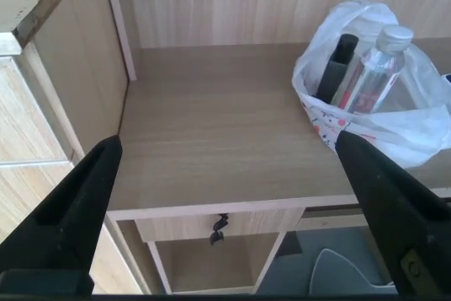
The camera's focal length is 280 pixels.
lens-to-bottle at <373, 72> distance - 40.1 cm
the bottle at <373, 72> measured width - 6.0 cm
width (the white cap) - 3.8 cm
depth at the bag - 38.6 cm
